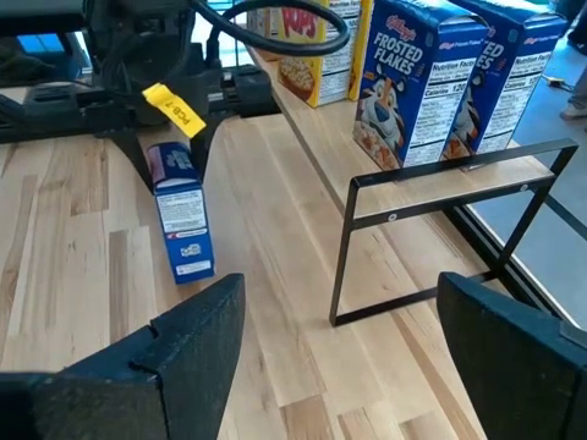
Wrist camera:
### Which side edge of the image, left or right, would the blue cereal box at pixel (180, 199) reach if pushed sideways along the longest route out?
right

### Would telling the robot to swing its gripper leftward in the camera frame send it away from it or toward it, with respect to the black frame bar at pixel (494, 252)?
away from it

